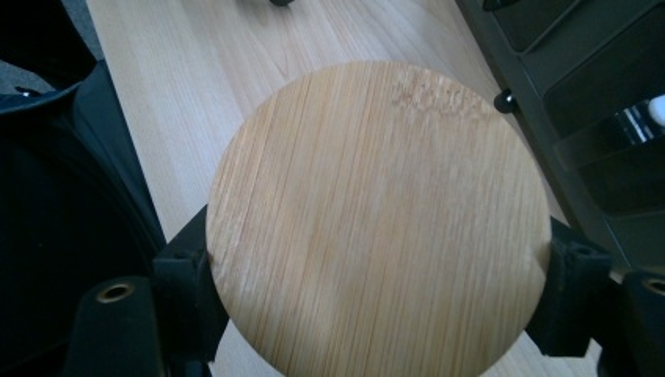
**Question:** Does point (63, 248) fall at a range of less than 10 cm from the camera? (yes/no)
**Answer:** No

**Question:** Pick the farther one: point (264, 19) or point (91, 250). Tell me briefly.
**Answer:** point (264, 19)

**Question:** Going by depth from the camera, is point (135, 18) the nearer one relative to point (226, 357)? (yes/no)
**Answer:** No

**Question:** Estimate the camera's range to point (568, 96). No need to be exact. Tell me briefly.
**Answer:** It's 19 cm away.

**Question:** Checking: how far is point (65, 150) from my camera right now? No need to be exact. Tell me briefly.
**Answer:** Close to 26 cm.

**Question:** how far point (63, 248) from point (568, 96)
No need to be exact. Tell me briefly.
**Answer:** approx 31 cm

